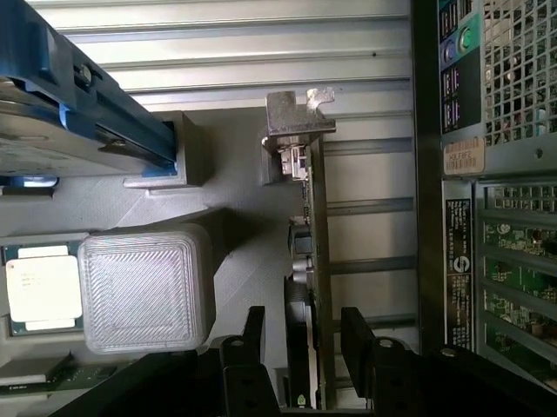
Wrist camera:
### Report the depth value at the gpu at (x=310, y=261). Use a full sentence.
The distance between the lens and the gpu at (x=310, y=261) is 14.3 cm.

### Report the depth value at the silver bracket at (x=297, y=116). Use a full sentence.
The distance between the lens and the silver bracket at (x=297, y=116) is 9.5 cm.

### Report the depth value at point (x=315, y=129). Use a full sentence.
The distance between the lens and point (x=315, y=129) is 9.5 cm.

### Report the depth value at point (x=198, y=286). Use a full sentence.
The distance between the lens and point (x=198, y=286) is 7.9 cm.

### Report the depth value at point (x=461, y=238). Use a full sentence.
The distance between the lens and point (x=461, y=238) is 20.9 cm.

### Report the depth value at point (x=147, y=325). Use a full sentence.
The distance between the lens and point (x=147, y=325) is 7.7 cm.

